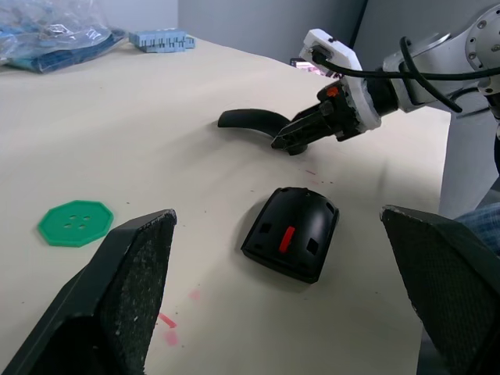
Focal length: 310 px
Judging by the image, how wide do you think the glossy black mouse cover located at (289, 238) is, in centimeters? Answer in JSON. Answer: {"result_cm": 5.9}
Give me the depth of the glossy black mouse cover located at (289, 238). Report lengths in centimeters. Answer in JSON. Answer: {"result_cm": 22.4}
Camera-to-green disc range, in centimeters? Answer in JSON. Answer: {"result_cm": 22.2}
